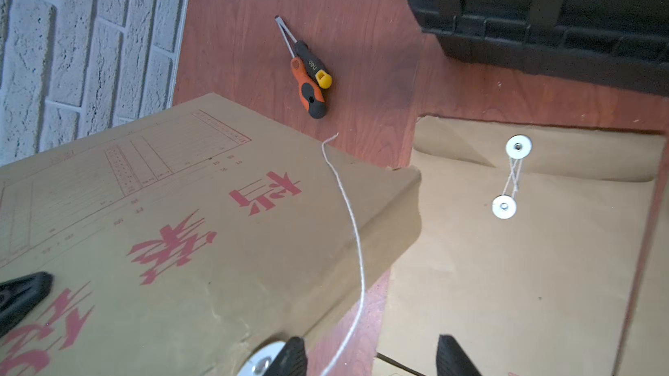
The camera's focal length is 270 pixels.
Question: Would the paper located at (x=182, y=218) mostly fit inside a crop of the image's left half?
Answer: yes

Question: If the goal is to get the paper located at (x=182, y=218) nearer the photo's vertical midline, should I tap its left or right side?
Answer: left

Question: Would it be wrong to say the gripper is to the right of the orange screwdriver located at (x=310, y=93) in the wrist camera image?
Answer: no

